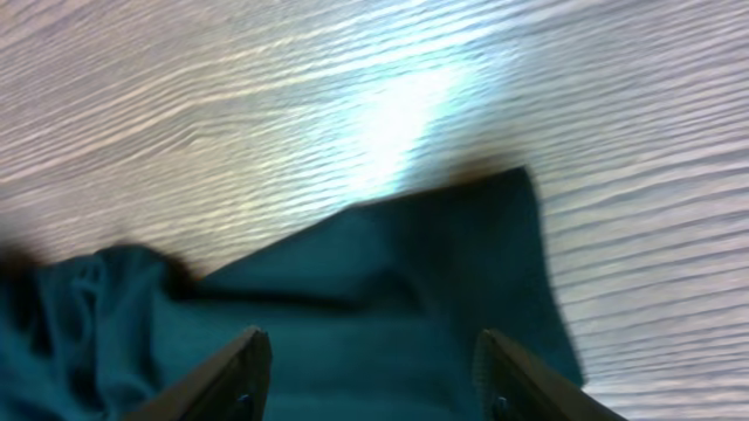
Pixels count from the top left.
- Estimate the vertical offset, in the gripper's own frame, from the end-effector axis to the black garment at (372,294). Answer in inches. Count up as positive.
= -2.9
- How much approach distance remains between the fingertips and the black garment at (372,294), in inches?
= 4.7
